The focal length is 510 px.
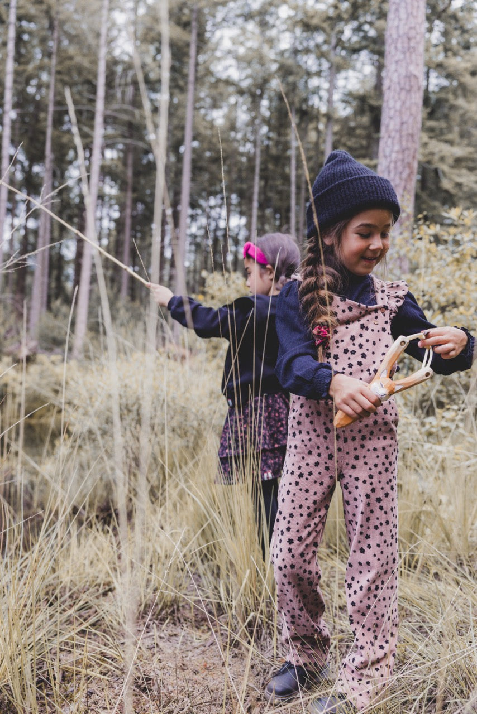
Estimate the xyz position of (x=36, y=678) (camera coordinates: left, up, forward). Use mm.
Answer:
(593, -941, 1483)

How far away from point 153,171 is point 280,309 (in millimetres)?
20777

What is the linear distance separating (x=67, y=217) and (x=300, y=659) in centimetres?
2207

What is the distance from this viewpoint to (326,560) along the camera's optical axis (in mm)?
2295

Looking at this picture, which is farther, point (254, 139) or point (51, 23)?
point (254, 139)

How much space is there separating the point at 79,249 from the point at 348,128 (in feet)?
34.7

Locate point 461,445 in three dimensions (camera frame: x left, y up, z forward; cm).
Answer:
(-121, -48, 274)

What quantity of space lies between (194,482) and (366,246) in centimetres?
163

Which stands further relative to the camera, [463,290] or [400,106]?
[400,106]

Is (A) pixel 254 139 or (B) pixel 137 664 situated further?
(A) pixel 254 139

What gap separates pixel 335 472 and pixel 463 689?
636 mm

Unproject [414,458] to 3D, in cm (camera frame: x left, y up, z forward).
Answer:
(-106, -61, 306)

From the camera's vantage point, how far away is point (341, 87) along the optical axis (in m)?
17.7

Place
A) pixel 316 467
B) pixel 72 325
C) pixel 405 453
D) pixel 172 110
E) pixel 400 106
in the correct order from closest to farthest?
1. pixel 316 467
2. pixel 405 453
3. pixel 400 106
4. pixel 72 325
5. pixel 172 110

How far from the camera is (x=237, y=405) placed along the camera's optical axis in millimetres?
2139

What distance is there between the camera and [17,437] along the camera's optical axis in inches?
227

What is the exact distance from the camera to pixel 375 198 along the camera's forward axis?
1371 mm

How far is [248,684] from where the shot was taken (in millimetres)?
1599

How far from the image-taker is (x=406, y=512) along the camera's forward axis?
2371 millimetres

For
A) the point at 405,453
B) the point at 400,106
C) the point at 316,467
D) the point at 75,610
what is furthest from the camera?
the point at 400,106

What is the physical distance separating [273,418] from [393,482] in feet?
2.52

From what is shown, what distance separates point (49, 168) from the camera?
14.4 metres

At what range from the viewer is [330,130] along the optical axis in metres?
16.1
